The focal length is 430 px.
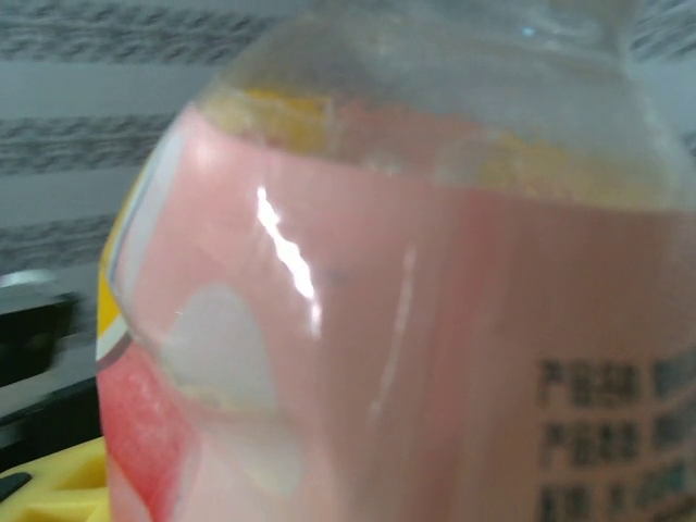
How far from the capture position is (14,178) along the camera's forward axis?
54.0 cm

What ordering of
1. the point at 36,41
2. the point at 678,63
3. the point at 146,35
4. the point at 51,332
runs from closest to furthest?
1. the point at 51,332
2. the point at 678,63
3. the point at 36,41
4. the point at 146,35

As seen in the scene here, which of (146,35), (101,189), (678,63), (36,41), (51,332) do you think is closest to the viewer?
(51,332)

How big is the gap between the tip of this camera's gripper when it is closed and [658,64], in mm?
525

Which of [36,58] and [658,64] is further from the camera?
[36,58]

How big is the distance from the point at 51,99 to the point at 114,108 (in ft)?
0.231

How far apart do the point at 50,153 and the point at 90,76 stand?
113mm

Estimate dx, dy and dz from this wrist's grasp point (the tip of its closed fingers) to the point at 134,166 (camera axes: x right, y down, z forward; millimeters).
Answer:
(-307, -177, 515)

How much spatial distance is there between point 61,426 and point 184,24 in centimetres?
55.0

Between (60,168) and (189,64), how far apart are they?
224 mm

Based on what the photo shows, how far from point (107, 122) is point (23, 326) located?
0.458 metres

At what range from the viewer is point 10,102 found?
1.680 feet

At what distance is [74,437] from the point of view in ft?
0.767

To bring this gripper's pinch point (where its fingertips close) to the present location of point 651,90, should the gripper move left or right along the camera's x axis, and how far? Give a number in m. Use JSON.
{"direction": "right", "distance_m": 0.318}

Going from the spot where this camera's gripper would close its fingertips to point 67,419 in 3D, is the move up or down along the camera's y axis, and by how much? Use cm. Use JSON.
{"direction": "down", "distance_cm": 4.9}

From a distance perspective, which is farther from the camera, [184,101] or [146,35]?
[184,101]

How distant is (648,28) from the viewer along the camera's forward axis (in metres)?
0.436

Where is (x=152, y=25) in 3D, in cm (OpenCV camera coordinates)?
(-25.9, -31.8, 56.1)

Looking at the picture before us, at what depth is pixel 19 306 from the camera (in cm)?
20.5

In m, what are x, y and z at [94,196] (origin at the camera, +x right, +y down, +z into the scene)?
(-0.356, -0.097, 0.594)

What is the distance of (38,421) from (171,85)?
511mm

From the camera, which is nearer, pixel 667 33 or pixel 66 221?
pixel 667 33

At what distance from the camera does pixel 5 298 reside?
207mm

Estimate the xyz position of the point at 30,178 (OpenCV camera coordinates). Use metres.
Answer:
(-0.412, -0.113, 0.549)

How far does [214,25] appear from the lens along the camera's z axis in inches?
23.63

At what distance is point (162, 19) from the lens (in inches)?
22.21

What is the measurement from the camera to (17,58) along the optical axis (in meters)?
0.502
